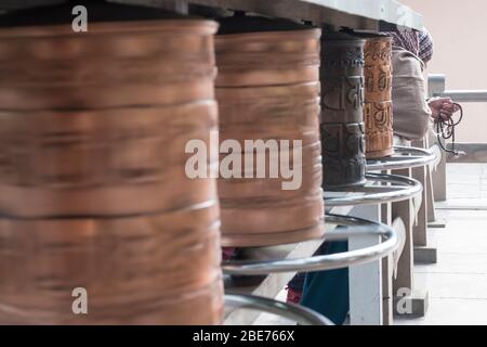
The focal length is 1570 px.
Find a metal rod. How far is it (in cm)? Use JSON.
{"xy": [328, 258], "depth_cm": 441.4}
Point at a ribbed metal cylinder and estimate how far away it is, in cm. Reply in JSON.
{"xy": [264, 115], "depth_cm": 426.1}
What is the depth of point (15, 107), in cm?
376.8
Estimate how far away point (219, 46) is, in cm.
425.1
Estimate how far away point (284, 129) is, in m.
4.29
